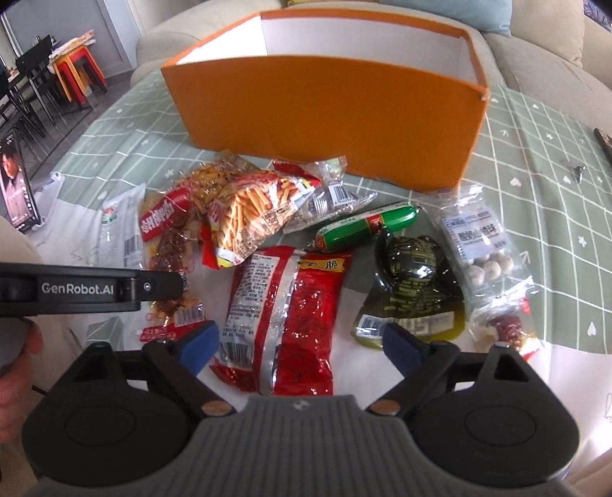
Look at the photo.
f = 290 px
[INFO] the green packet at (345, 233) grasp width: 18 millimeters
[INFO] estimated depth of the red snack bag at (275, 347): 160 millimeters
